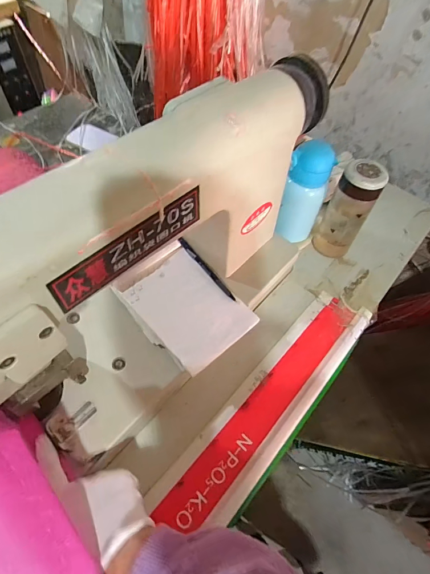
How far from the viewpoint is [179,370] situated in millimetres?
433

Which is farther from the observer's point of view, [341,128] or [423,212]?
[341,128]

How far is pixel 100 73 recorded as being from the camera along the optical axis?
1.250 meters

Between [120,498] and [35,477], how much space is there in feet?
0.283

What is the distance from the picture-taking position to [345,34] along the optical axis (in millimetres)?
693

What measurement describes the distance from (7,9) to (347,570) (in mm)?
2113

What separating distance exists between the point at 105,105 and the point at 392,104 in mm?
1102

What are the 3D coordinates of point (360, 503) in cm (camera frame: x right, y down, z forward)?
(41.4, 61.7, 94.2)

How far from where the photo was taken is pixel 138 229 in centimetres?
29.3

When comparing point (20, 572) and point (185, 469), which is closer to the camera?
point (20, 572)

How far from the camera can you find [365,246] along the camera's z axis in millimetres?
608

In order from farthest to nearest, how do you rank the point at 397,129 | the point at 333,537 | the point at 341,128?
the point at 333,537
the point at 341,128
the point at 397,129

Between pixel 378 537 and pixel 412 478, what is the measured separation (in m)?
0.335

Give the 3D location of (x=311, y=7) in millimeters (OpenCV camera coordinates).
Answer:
(208, -604, 715)

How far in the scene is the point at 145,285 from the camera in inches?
19.34

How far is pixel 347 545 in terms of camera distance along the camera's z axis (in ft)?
3.072

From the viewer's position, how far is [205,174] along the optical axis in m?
0.317

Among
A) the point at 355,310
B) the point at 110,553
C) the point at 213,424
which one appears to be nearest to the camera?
the point at 110,553

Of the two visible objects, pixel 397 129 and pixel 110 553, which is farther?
pixel 397 129

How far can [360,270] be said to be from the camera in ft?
1.958

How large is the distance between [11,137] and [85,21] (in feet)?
1.580

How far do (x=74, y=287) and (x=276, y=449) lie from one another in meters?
0.329

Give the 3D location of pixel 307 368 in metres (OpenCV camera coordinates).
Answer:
(0.135, 0.119, 0.483)
